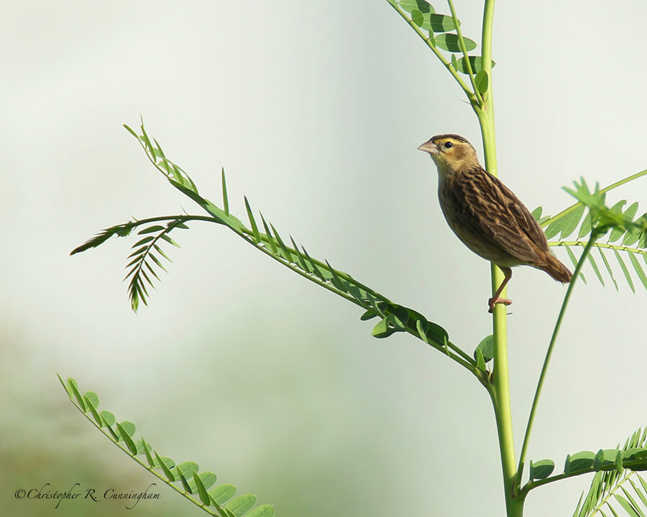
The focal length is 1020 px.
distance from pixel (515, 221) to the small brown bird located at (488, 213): 3 centimetres
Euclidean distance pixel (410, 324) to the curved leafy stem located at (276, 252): 8 centimetres
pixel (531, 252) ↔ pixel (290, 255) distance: 21 centimetres
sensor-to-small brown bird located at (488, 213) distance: 71 centimetres
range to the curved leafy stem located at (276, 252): 53 centimetres
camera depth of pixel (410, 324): 55 centimetres
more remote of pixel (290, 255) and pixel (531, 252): Pixel (531, 252)
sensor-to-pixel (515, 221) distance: 68 centimetres
